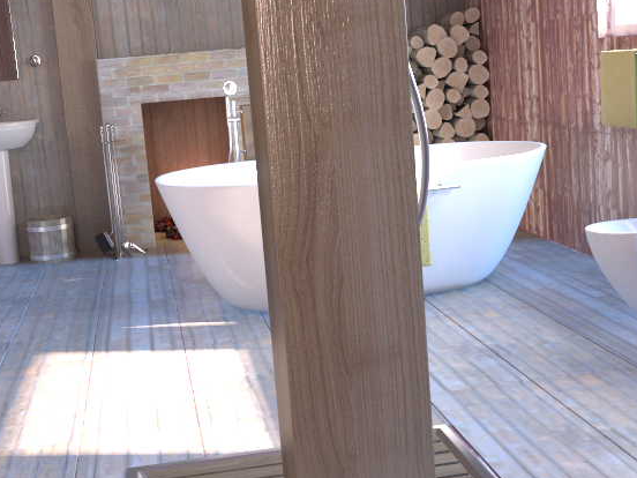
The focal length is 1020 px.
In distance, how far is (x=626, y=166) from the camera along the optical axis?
508 cm

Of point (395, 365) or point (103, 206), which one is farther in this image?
point (103, 206)

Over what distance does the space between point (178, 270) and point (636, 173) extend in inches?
106

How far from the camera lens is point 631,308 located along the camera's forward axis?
4.46 meters

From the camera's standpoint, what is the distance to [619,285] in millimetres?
4350

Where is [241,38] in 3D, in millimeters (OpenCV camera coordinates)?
(-535, -1395, 7086)

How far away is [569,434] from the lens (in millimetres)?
3099

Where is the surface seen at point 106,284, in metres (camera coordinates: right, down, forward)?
(-1.22, 0.26, 5.87)

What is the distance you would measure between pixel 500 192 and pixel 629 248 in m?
0.80

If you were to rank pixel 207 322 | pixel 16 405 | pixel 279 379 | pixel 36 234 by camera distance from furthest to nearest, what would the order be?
pixel 36 234
pixel 207 322
pixel 16 405
pixel 279 379

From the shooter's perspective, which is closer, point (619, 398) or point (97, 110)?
point (619, 398)

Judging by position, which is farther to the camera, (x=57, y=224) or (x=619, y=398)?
(x=57, y=224)

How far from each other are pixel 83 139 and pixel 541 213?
3.07m

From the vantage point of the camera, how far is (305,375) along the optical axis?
1.82m

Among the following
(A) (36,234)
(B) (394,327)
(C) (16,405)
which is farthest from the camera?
(A) (36,234)

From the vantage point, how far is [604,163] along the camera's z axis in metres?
5.32

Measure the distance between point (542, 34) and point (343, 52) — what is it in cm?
447

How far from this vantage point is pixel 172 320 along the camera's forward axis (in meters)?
4.90

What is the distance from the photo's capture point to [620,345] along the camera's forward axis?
3.94 m

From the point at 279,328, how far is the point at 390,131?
413 mm

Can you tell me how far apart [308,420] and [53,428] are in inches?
75.3

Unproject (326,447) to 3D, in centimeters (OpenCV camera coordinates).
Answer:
(1, 37, 185)

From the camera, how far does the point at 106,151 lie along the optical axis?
684cm
